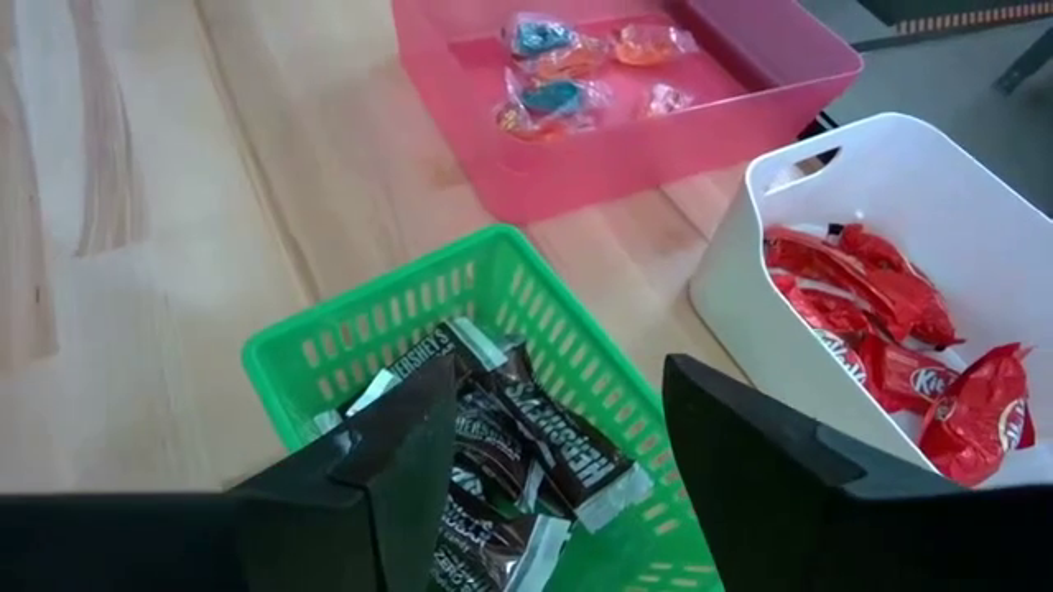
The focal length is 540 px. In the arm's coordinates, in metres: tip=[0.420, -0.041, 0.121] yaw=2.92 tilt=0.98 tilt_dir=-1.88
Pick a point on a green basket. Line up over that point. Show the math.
Green basket: at (329, 354)
Spot straight below the gripper: (519, 505)
Gap right in the picture ≈ -0.074 m
Gap up in the picture ≈ 0.049 m
Picture right, in the arm's axes = (cos(yaw), sin(yaw)) = (cos(2.92), sin(2.92)) = (-0.976, 0.220)
Picture up, in the arm's axes = (-sin(yaw), cos(yaw)) = (-0.220, -0.976)
Move = gap right × picture right + gap up × picture up = -0.074 × (-0.976, 0.220) + 0.049 × (-0.220, -0.976) = (0.061, -0.064) m
Goal = tip + move = (0.420, -0.041) + (0.061, -0.064) = (0.481, -0.105) m
Length of the move = √(0.061² + (-0.064)²) = 0.088 m
Lined up to begin with (within 0.02 m)? 0.088 ≥ 0.02, so no
